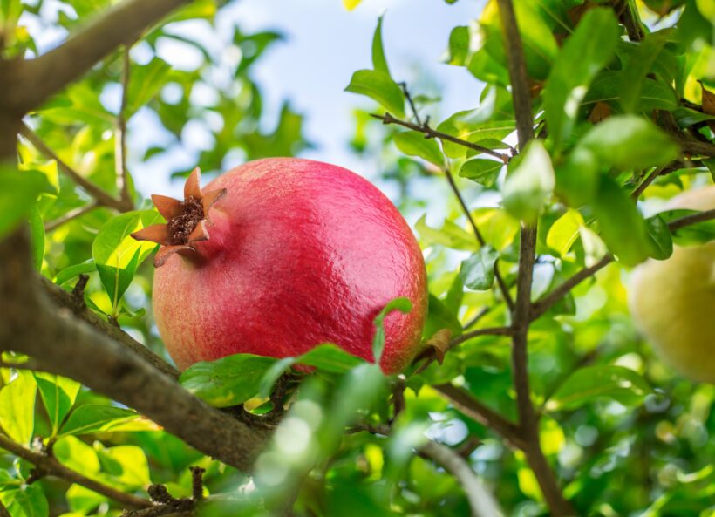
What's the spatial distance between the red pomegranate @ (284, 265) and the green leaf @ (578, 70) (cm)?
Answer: ~11.3 cm
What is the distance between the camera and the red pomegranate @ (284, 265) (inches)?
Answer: ~13.9 in
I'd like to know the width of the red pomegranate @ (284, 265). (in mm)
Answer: ~90 mm
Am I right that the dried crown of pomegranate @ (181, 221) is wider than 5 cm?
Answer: No
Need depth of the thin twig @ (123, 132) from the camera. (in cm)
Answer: ~53.4 cm
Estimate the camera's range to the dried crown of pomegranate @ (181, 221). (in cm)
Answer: ~38.4 cm
